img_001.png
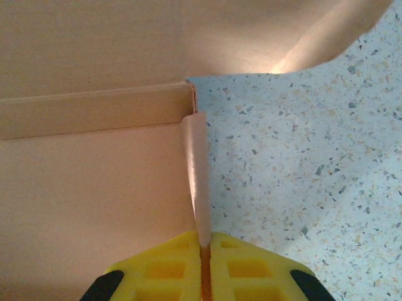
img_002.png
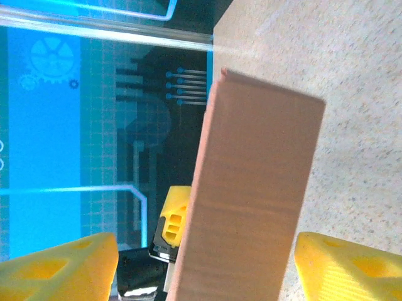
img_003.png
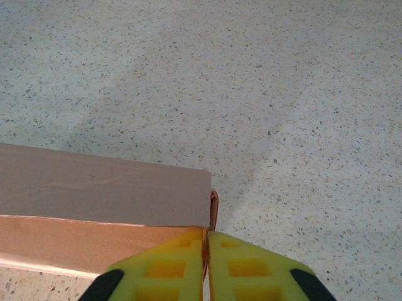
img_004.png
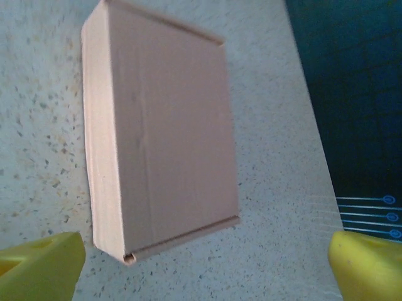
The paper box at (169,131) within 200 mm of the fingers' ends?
Yes.

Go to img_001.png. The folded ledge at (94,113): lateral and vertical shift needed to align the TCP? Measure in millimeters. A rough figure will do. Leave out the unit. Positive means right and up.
(-48, 41)

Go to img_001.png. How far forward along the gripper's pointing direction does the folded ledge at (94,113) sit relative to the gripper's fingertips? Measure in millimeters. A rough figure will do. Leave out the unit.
34

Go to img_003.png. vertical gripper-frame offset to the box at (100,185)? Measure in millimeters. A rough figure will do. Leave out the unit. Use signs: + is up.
15

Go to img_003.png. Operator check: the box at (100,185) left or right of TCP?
left

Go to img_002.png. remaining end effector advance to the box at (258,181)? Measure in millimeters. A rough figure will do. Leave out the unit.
6

